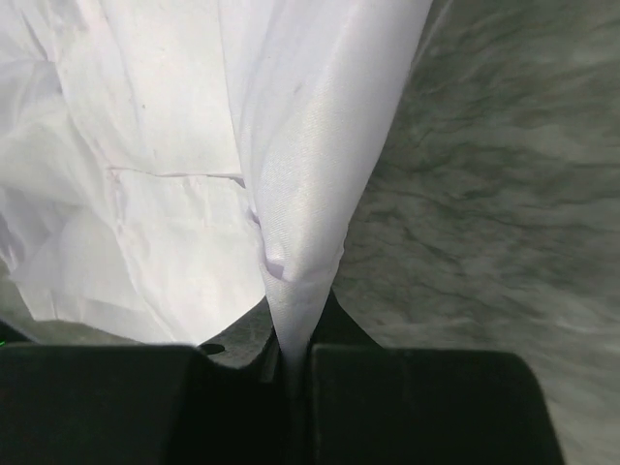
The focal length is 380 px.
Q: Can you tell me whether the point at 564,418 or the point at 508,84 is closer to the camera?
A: the point at 508,84
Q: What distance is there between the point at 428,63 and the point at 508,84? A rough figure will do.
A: 0.03m
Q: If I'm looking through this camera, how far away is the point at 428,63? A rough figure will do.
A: 0.14m
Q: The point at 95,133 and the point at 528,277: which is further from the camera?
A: the point at 95,133
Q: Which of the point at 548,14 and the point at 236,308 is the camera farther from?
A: the point at 236,308
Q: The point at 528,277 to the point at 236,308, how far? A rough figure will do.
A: 0.17m
